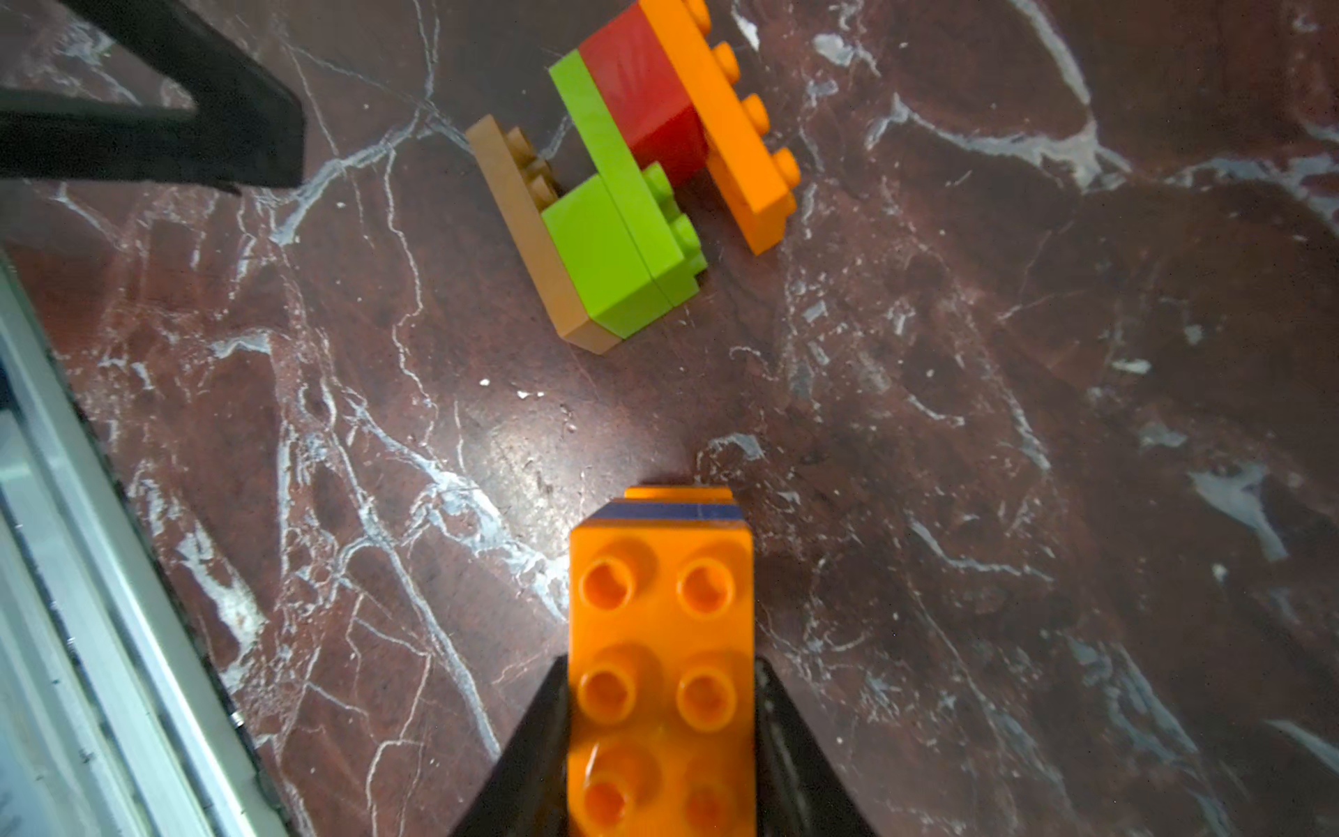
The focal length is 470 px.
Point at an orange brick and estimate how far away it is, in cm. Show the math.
Position in the image: (662, 553)
Edges: (569, 661), (751, 661)
Size in pixels = 751 - 569 = 182 px
Actual size ≈ 3.0 cm
Depth = focal length · actual size / size in pixels = 470 · 3.0 / 182 = 7.7 cm
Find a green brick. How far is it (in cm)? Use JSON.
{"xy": [667, 242], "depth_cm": 12.1}
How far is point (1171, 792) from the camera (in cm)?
12.0
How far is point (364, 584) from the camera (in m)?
0.175
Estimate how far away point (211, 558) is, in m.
0.192
